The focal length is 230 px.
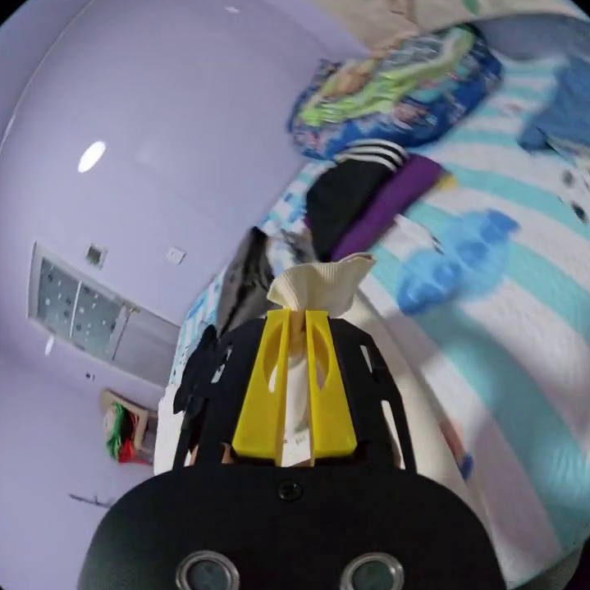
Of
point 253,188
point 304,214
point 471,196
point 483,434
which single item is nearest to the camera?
point 483,434

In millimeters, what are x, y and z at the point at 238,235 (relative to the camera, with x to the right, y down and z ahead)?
(-375, -395, 1500)

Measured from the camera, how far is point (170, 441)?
2.329 ft

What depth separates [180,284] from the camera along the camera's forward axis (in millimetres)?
1594

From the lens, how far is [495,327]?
0.760 ft

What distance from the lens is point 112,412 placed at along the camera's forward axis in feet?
6.03

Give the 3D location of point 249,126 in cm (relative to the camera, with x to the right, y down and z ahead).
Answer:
(-26.7, -100.3, 117.3)

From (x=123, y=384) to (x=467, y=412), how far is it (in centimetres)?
278.1

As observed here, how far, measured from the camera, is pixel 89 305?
1504 mm

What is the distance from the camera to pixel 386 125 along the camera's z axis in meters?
0.53

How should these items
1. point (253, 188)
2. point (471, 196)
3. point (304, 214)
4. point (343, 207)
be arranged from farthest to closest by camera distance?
point (253, 188) > point (304, 214) > point (343, 207) > point (471, 196)

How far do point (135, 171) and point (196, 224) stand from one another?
53.9cm

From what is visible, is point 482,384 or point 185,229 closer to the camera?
point 482,384

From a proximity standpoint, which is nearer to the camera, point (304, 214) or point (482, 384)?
point (482, 384)

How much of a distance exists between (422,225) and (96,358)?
269.1 centimetres

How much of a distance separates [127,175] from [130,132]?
276 millimetres

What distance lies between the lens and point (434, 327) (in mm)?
307

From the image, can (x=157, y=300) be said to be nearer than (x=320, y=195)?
No

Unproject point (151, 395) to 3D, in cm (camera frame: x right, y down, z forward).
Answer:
(-156.6, 106.0, 209.0)

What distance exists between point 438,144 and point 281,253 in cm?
53.7

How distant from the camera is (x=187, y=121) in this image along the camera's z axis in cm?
107.9

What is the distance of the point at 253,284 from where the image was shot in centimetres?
57.5

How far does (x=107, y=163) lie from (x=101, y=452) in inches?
105.94
